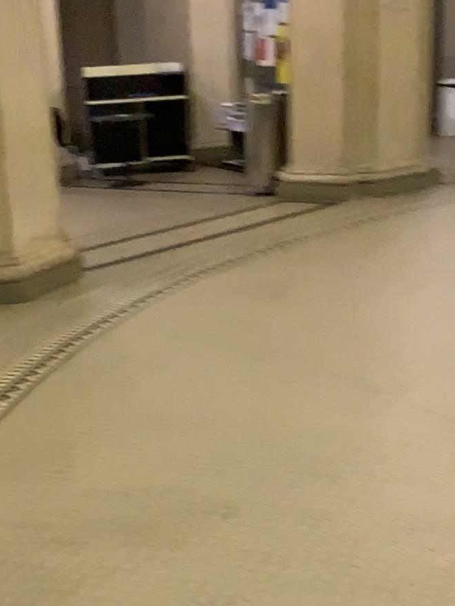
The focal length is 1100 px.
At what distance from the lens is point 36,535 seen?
10.7 feet

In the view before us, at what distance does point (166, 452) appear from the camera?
153 inches

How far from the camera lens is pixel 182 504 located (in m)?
3.44

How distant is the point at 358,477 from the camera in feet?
11.8

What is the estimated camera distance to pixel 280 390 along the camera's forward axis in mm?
4541
